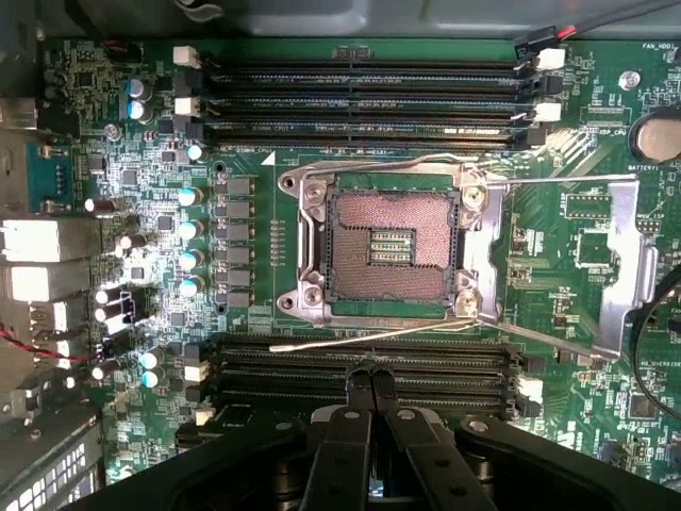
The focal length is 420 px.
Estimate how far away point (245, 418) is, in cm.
18.5
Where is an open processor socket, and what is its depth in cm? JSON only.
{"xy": [388, 247], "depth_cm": 19.0}
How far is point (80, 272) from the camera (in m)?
0.194
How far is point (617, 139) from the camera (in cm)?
17.9
